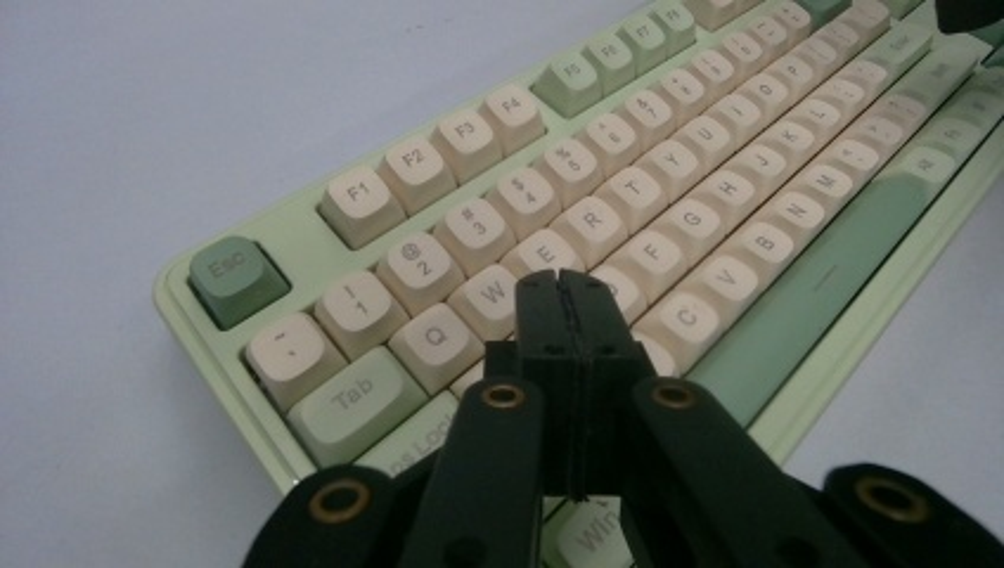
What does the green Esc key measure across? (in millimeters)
18
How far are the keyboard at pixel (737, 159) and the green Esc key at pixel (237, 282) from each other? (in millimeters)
153
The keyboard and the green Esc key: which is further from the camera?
keyboard
